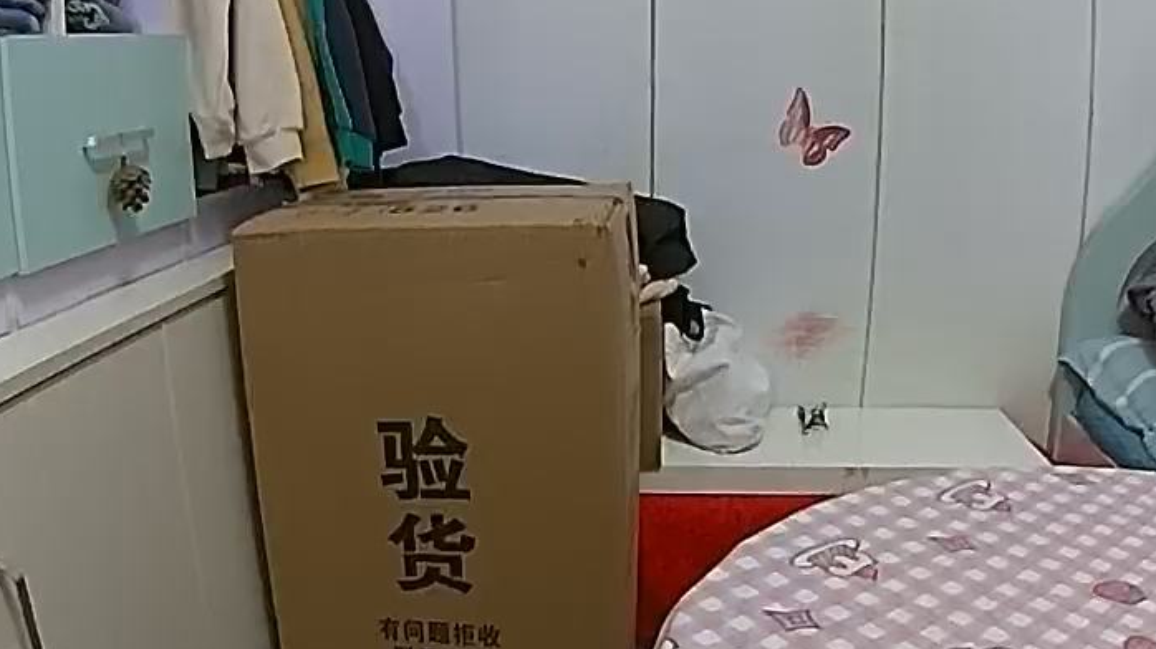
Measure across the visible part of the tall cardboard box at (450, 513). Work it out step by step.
True size ≈ 45.0 cm
Endpoints: (262, 519), (634, 509)
Apparent size = sqrt((634 - 262)^2 + (519 - 509)^2) = 372 px
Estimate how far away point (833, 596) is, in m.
0.527
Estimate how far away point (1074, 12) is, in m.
1.498
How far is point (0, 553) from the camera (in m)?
0.758
